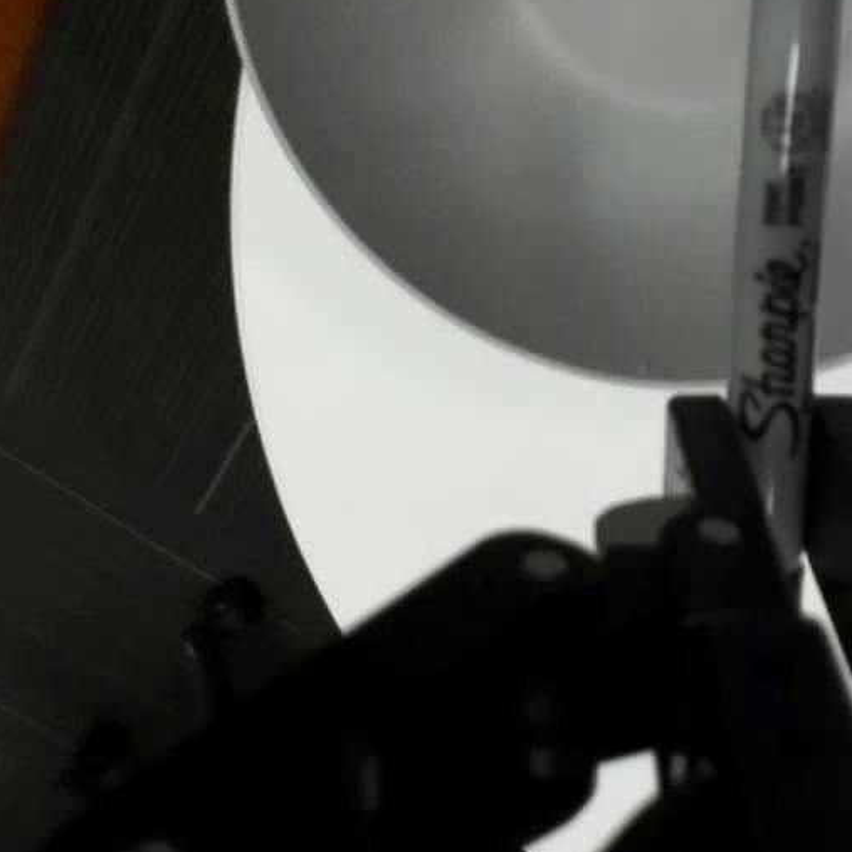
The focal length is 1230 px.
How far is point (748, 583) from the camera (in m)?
0.118
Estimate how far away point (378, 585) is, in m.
0.413
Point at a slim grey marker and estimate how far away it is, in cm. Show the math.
Pixel: (790, 157)
Edges: (736, 238), (820, 244)
Span in pixels = sqrt((820 - 736)^2 + (244 - 238)^2) = 84 px
Actual span ≈ 1.1 cm
Distance = focal length * actual span / span in pixels = 1230 * 1.1 / 84 = 16.1 cm
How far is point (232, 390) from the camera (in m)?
1.330
